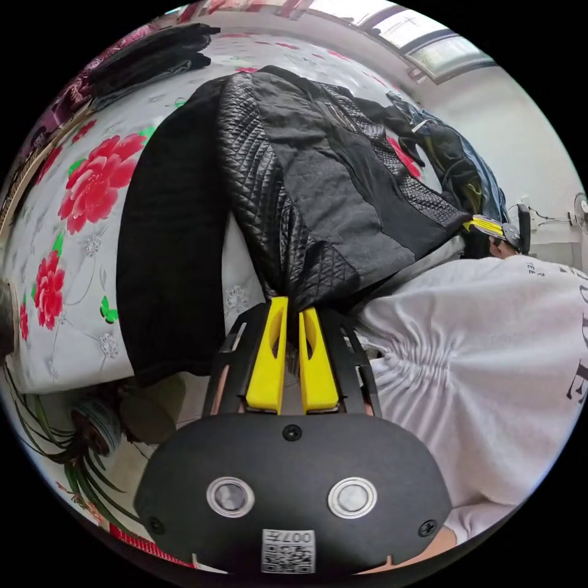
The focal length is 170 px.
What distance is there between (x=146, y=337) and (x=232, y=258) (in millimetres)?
157

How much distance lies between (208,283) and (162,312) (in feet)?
0.237

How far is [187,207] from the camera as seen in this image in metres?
0.179

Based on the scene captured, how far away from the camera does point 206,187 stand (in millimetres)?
186

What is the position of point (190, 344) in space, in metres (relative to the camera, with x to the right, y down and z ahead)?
(-0.141, 0.061, 0.201)

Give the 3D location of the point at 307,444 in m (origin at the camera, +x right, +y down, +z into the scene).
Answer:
(0.004, 0.046, 0.042)

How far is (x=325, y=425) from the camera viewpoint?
4.8 centimetres

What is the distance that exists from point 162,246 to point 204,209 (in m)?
0.073

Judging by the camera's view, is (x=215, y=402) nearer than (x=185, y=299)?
Yes

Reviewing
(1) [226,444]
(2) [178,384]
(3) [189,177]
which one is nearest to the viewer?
(1) [226,444]

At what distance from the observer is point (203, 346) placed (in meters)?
0.210

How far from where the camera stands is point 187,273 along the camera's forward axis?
0.618 ft

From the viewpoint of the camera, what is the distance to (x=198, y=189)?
18.2cm

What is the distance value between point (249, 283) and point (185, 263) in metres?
0.088

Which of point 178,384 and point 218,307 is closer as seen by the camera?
point 218,307

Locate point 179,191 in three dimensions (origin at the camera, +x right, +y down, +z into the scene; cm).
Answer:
(-15.4, -14.2, 17.0)

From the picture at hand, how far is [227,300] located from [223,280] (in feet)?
0.086

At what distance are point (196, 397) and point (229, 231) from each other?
1.181 meters

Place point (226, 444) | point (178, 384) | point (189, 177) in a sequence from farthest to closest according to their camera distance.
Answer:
point (178, 384)
point (189, 177)
point (226, 444)

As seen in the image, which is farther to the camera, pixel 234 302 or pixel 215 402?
pixel 234 302

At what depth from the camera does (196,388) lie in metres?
0.931

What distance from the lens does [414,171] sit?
1.420ft

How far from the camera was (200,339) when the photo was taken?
0.673ft
